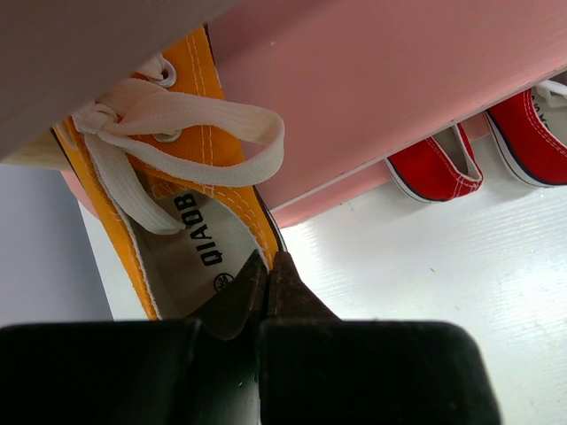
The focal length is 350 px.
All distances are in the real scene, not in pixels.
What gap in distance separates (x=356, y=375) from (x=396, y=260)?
13.58 inches

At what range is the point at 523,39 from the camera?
0.517 ft

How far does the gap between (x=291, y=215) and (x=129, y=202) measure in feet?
0.798

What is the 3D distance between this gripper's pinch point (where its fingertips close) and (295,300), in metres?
0.062

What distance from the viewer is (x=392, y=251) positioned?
358mm

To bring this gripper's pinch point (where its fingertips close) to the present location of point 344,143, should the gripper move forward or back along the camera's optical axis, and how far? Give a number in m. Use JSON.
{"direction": "forward", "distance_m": 0.028}

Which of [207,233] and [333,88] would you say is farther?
[333,88]

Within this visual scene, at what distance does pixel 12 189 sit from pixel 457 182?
483mm

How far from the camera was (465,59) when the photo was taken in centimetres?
16.3

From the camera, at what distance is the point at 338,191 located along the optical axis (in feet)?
1.138

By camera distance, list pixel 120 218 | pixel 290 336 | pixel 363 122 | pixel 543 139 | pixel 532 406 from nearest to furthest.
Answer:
pixel 290 336 → pixel 120 218 → pixel 363 122 → pixel 543 139 → pixel 532 406

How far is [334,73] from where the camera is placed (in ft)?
0.584

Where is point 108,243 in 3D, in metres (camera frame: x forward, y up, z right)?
(0.443, -0.034, -0.228)

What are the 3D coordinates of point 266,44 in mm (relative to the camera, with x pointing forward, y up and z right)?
(186, 93, -11)

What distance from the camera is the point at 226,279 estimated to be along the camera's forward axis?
0.484 feet

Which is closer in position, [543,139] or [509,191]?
[543,139]

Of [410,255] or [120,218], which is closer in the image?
[120,218]

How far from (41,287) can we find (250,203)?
39.5cm

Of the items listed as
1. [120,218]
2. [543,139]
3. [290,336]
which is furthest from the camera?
[543,139]

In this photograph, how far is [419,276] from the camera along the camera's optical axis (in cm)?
35.2

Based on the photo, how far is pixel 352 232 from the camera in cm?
36.8

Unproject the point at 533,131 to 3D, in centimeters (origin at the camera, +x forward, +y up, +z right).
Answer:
(25.0, 6.3, 18.0)

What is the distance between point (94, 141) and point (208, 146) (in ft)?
0.131

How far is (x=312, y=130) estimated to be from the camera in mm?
181

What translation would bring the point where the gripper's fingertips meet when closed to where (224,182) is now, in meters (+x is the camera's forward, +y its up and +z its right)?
(-0.022, 0.029, -0.017)

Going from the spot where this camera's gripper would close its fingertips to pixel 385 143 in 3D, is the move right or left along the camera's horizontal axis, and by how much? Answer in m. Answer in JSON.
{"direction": "right", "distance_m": 0.056}

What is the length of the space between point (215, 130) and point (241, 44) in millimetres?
81
